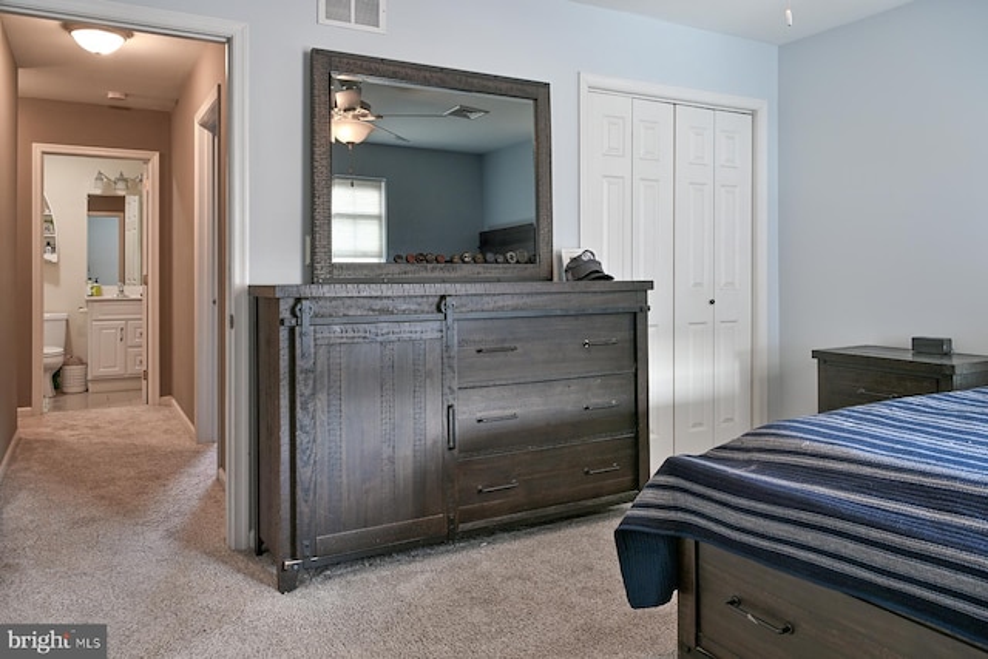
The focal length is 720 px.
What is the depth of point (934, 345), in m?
3.482
